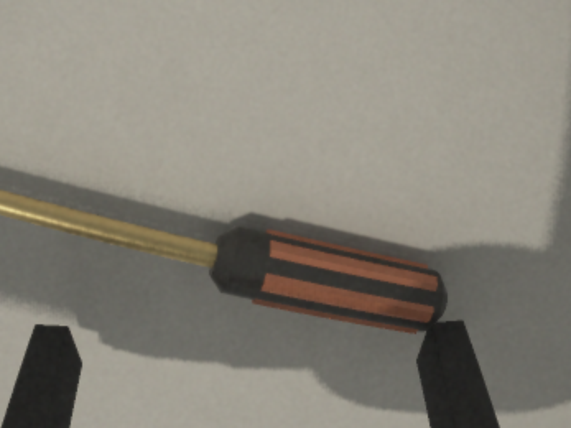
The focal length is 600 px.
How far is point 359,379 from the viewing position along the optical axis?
6.85 inches

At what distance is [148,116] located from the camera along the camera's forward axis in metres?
0.109

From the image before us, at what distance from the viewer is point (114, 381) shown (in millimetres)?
176

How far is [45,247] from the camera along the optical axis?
0.441 ft

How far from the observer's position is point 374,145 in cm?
11.5

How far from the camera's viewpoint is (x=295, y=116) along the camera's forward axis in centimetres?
11.0

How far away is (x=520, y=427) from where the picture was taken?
0.670 feet

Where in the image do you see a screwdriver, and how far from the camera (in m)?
(255, 264), 0.119 m

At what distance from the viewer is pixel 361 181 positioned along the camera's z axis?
12.1cm
